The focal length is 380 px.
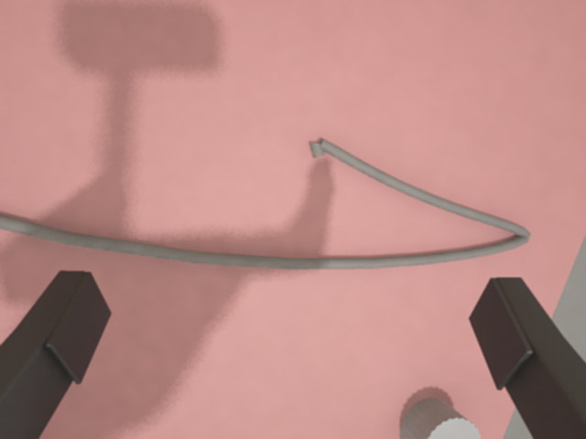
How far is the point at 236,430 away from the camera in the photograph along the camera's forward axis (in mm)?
216

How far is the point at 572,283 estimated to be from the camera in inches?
47.55

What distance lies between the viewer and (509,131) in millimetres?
259

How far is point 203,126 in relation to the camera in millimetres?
206

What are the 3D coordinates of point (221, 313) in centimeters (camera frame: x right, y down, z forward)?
(-4.0, 5.2, 21.2)

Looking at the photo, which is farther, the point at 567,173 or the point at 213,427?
the point at 567,173

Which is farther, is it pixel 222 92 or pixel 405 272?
pixel 405 272

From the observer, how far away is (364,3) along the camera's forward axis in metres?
0.229

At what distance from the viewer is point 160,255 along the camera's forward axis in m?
0.197

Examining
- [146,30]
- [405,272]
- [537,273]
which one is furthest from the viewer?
[537,273]

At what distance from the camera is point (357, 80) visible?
22.9cm

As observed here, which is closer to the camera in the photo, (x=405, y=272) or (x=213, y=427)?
(x=213, y=427)

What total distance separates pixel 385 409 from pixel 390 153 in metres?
0.161

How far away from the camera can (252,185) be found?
0.214 m

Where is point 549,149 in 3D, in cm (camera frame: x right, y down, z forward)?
(18.1, -4.9, 26.8)

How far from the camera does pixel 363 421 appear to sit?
23.6cm

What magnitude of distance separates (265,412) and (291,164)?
14.4 cm

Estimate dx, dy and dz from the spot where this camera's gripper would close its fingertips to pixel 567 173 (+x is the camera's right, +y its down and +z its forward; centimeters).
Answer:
(19.8, -5.5, 16.6)

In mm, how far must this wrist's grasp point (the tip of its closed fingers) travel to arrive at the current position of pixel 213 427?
148

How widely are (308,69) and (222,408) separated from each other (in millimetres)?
200

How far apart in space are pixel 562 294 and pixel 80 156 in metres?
1.415

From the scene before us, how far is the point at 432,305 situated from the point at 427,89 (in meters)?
0.139

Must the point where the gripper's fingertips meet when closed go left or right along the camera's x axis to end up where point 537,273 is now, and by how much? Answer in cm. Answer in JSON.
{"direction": "right", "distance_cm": 17.4}

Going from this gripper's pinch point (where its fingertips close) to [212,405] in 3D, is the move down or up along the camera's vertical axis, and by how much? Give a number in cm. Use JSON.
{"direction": "down", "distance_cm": 8.2}

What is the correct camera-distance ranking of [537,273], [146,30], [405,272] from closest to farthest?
[146,30] < [405,272] < [537,273]

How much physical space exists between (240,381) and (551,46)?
305 mm

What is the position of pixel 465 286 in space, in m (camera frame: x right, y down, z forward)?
(0.115, 0.045, 0.253)
